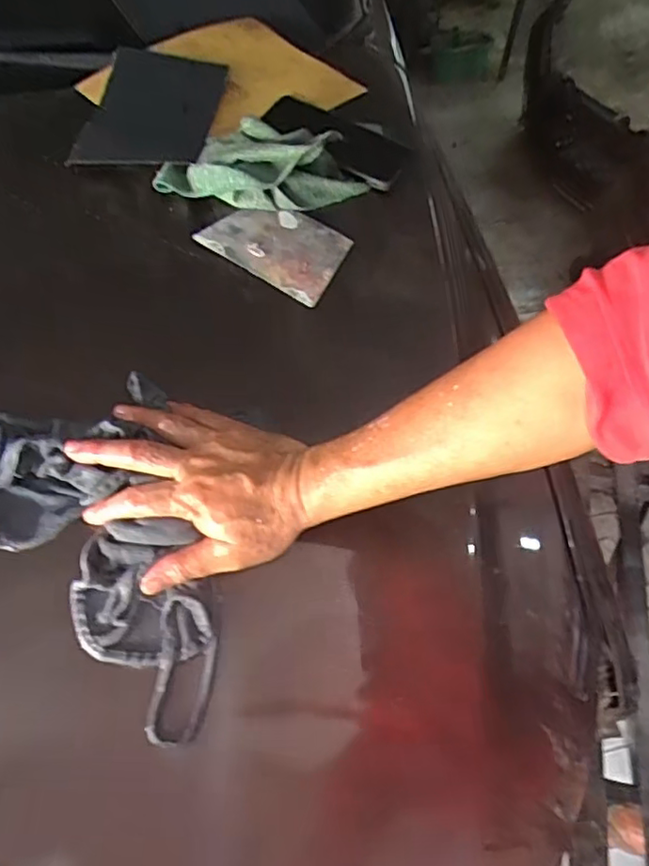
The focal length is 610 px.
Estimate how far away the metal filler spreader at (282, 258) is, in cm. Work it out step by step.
Opposite edges: (193, 234), (316, 305)
Real span: about 14.3 cm
Span in the image = sqrt((316 - 193)^2 + (305 - 234)^2) = 142 px
Distance = focal length * real span / span in the image = 610 * 14.3 / 142 = 61.4 cm
